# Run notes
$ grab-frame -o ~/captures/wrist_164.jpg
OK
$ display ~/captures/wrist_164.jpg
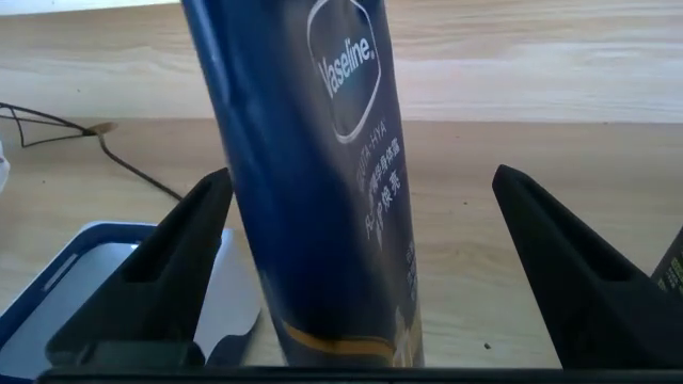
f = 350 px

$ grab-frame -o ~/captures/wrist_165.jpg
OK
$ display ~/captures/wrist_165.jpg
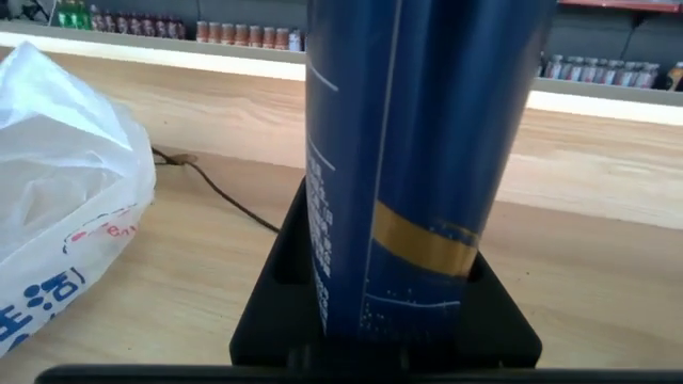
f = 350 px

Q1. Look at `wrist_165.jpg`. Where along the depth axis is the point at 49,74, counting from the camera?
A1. 226 mm

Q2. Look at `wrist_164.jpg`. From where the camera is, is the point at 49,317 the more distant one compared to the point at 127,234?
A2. No

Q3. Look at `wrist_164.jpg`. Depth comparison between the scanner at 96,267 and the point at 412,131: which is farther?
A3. The point at 412,131

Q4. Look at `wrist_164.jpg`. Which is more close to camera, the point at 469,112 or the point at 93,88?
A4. The point at 469,112

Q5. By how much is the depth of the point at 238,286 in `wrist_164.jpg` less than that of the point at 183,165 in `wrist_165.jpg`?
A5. 318 mm

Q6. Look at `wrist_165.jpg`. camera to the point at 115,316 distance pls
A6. 258 mm

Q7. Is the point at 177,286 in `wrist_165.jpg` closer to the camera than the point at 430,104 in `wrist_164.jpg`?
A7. Yes

